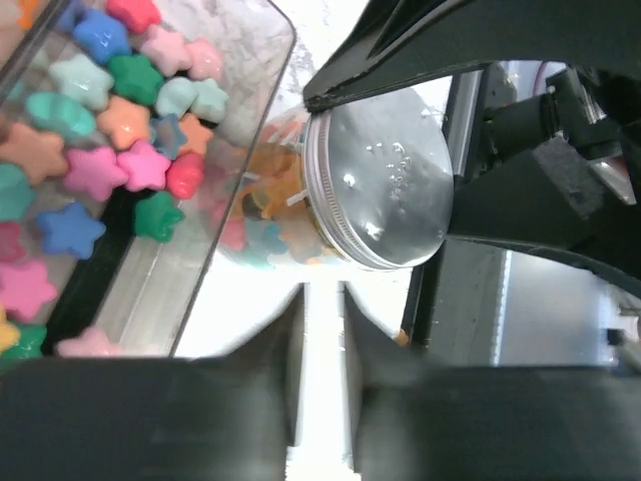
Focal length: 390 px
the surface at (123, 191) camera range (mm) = 185
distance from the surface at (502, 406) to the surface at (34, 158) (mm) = 181
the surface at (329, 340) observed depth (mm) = 266
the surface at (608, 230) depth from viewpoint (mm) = 144
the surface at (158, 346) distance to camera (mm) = 192
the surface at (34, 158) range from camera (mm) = 152
